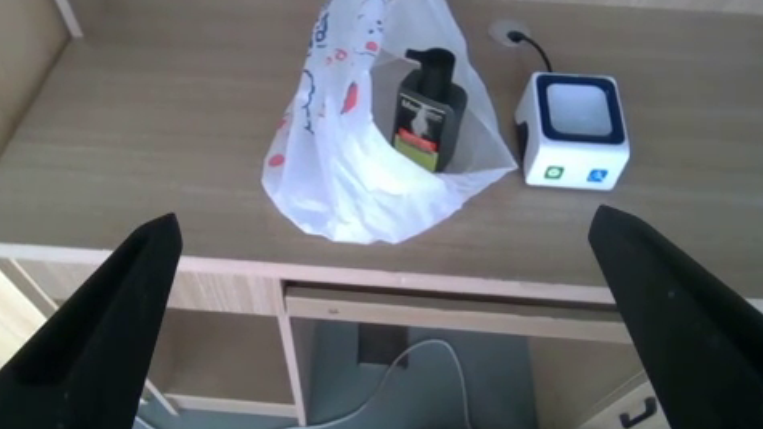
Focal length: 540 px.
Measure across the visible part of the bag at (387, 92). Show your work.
Physical size ~ 23.6 cm
Edge pixels: (274, 141), (467, 58)
Size in pixels = sqrt((467 - 274)**2 + (141 - 58)**2) = 210 px
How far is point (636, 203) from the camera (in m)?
0.569
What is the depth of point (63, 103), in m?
0.635
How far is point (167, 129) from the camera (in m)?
0.613
